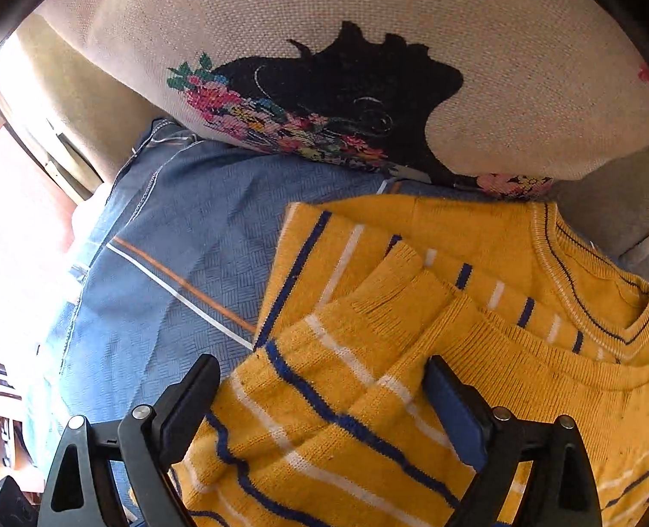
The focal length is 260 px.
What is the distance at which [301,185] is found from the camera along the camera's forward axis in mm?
165

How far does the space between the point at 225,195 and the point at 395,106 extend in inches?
5.16

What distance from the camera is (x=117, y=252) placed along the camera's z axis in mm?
176

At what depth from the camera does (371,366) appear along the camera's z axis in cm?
10.1

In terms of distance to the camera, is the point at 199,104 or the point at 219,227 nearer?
the point at 199,104

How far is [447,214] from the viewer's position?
13.3cm

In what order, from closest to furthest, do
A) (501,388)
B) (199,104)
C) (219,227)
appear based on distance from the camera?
(501,388) < (199,104) < (219,227)

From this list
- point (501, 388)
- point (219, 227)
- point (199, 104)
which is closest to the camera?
point (501, 388)

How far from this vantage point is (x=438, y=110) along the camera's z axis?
0.248 feet

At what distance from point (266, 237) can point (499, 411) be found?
14.8 centimetres

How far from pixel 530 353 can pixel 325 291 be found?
0.107m

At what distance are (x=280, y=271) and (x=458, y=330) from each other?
89 mm

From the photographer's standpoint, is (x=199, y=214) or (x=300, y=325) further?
(x=199, y=214)

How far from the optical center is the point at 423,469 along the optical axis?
8.1 cm

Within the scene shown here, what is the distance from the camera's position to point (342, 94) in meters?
0.083

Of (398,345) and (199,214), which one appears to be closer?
(398,345)

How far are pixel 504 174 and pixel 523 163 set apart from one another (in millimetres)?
15

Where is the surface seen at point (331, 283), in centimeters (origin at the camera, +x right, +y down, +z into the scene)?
(0.3, 0.9, 12.4)

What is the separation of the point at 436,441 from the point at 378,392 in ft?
0.122

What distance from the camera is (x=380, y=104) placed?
83mm

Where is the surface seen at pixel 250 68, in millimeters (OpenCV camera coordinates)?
(-28, -76, 78)

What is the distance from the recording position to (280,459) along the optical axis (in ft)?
0.278

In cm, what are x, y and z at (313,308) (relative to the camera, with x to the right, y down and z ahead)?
(-0.5, 2.1, 12.0)
